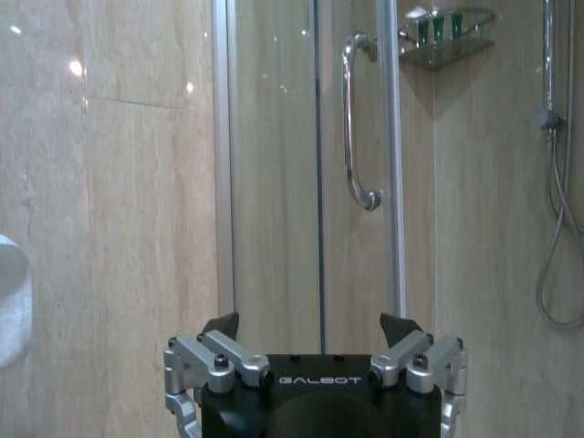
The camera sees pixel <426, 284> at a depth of 1.171 meters.
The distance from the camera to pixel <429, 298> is 1.179 meters.
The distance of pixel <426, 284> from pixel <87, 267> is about 1.106 meters.
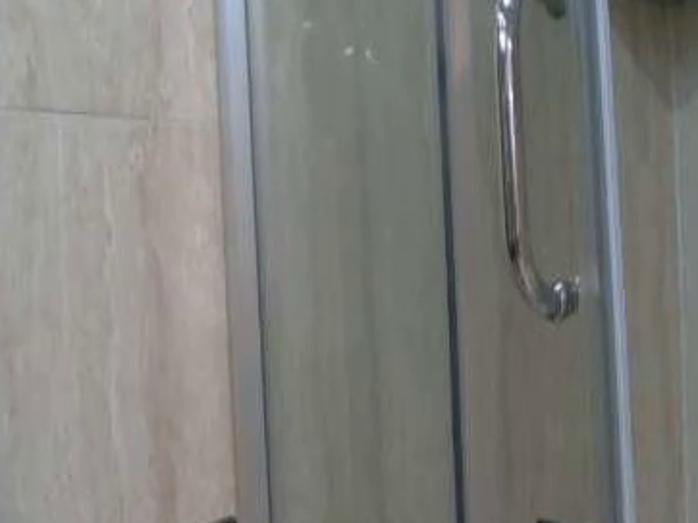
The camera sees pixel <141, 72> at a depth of 0.725 meters.
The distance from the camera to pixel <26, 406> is 0.646 meters.
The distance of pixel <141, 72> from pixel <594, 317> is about 0.555 meters.
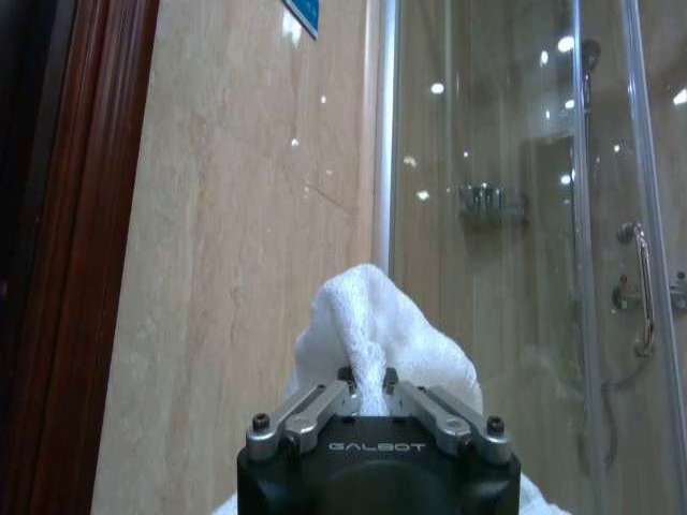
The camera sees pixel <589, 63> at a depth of 0.619 meters.
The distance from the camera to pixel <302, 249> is 0.590 meters.
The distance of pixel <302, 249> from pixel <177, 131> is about 0.235 meters.
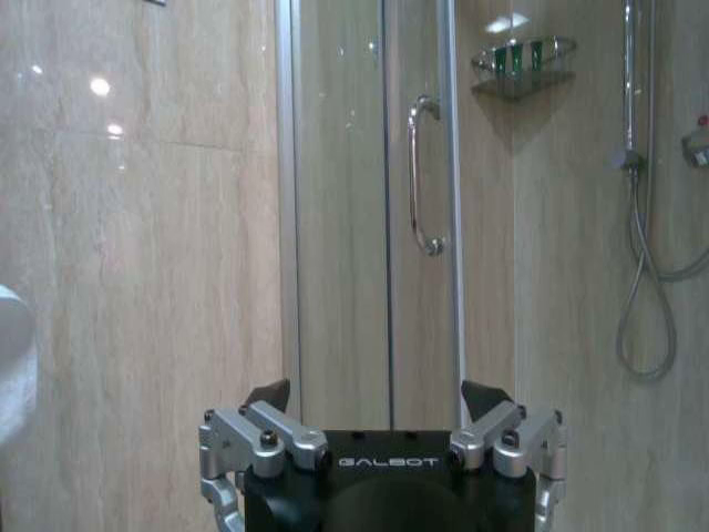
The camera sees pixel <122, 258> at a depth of 0.693 meters.
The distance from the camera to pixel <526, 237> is 1.264 meters.
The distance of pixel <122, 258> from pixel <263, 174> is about 0.310 meters.
